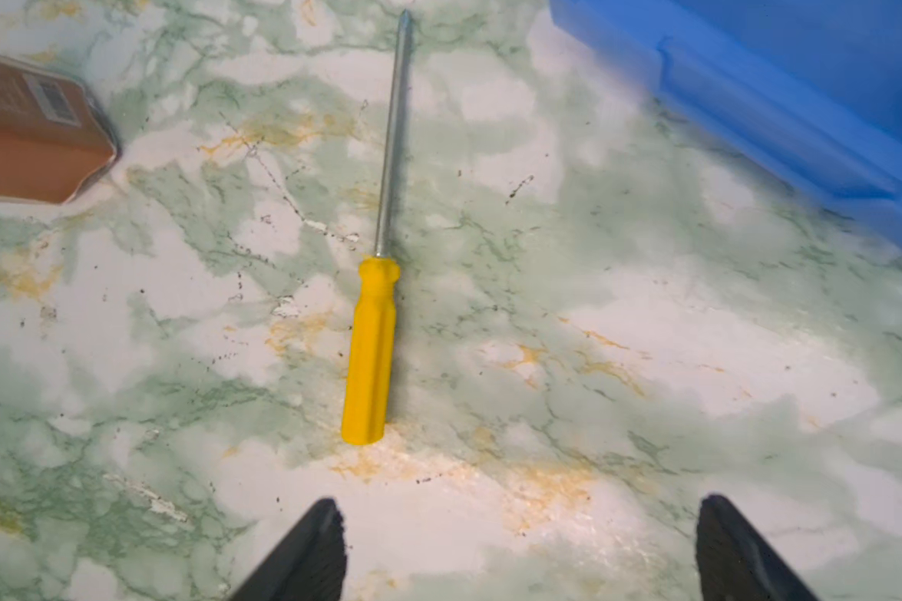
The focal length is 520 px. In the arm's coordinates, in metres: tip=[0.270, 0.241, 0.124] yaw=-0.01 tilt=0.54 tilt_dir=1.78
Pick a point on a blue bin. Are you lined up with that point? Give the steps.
Blue bin: pixel (855, 24)
Where the gripper would land: (539, 393)
Gap right in the picture ≈ 0.117 m
Gap up in the picture ≈ 0.132 m
Picture right, in the arm's axes = (cos(yaw), sin(yaw)) = (cos(-0.01), sin(-0.01)) = (1.000, -0.010)
Picture up, in the arm's axes = (-sin(yaw), cos(yaw)) = (0.010, 1.000)
Move = gap right × picture right + gap up × picture up = 0.117 × (1.000, -0.010) + 0.132 × (0.010, 1.000) = (0.118, 0.131) m
Goal = tip + move = (0.270, 0.241) + (0.118, 0.131) = (0.388, 0.372) m
Length of the move = √(0.118² + 0.131²) = 0.176 m
Lined up (within 0.02 m)? 0.176 ≥ 0.02, so no
